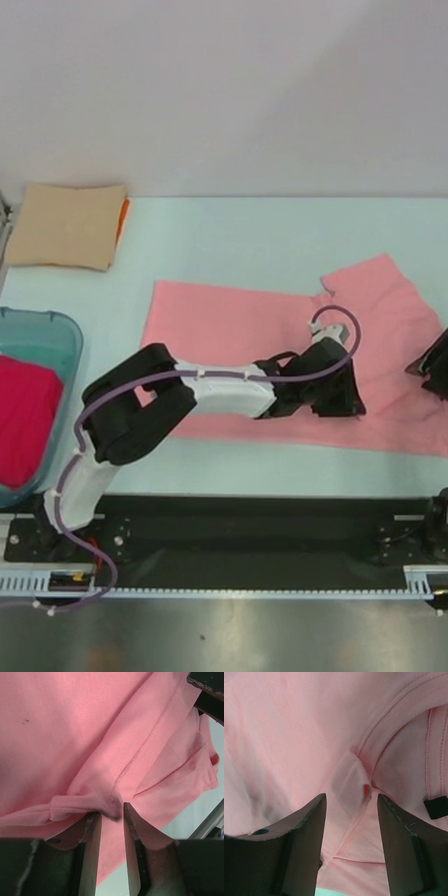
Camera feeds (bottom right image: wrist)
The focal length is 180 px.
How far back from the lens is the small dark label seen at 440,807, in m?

0.120

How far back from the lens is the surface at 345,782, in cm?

15.7

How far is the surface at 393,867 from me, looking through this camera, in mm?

92

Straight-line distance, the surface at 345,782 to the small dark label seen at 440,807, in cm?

7.6

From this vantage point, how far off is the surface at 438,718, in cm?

10.1

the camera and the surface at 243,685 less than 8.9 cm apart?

no

